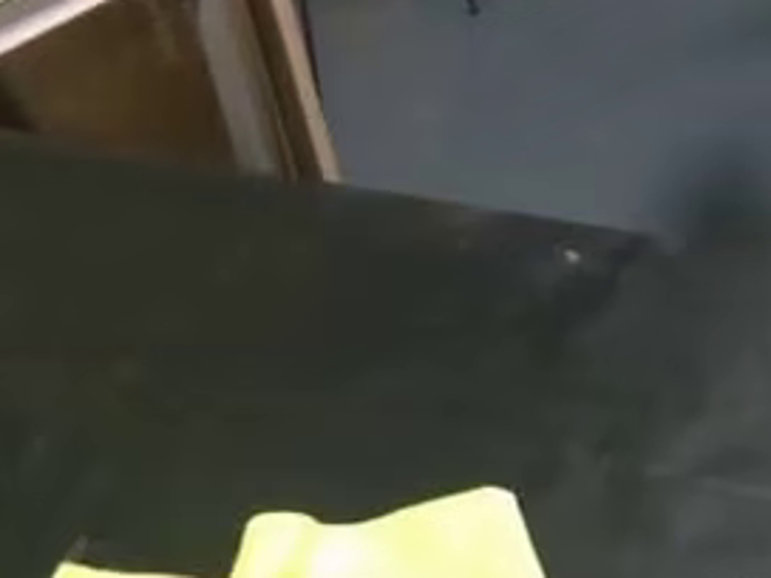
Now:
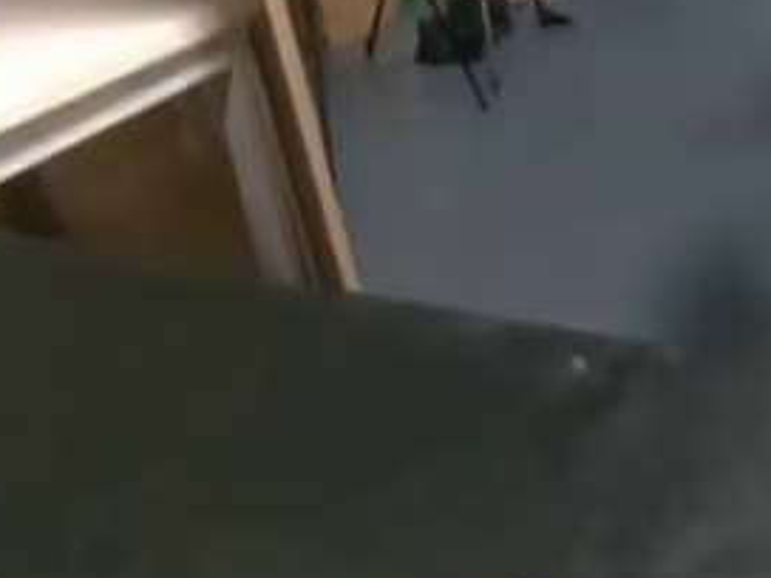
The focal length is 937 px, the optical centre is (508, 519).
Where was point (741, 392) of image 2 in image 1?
[746, 282]
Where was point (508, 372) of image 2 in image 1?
[496, 263]
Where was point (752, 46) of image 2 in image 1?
out of view
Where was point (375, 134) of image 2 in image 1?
[362, 40]
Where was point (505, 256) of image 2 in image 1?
[498, 168]
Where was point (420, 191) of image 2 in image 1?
[409, 100]
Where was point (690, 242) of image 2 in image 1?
[688, 153]
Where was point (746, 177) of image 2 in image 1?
[748, 84]
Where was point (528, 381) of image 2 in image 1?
[518, 272]
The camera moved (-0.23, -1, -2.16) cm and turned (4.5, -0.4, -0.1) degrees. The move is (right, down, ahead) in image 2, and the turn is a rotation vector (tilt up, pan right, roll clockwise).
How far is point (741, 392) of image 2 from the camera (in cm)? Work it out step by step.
In image 1: (746, 282)
Lens distortion: small
Corrected for the turn = (746, 282) rotated by (-4.5, 0.4, 0.1) degrees = (749, 359)
Parallax in y = 359 − 392 = -33 px
Pixels from centre = 359 − 519 = -160 px
Depth = (focal length × move down − pixels from centre × move ahead) / parallax = (937 × (-1) − (-160) × (-2.16)) / (-33) = (-937 − 345.6) / (-33) = -1282.6 / (-33) = 38.9 cm
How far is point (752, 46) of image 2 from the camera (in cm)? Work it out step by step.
In image 1: out of view, so can't triangulate
Depth ≈ 324.9 cm
